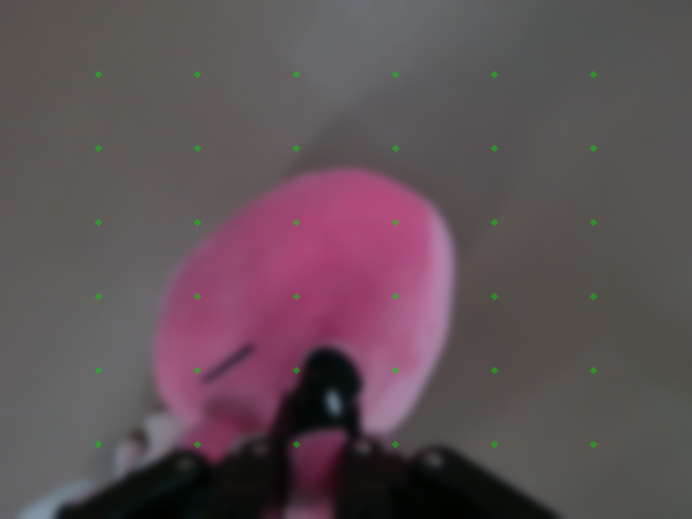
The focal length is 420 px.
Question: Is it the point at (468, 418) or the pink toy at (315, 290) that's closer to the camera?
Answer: the pink toy at (315, 290)

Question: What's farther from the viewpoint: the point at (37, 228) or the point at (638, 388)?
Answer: the point at (638, 388)

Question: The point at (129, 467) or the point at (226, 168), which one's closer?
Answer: the point at (226, 168)

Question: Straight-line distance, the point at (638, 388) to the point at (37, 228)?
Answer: approx. 58.8 centimetres

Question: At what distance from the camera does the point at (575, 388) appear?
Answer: approx. 41.8 centimetres

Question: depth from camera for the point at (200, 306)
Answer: approx. 18.5 centimetres

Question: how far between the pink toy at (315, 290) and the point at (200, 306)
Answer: approx. 5.3 centimetres

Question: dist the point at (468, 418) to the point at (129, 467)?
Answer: approx. 34.6 centimetres

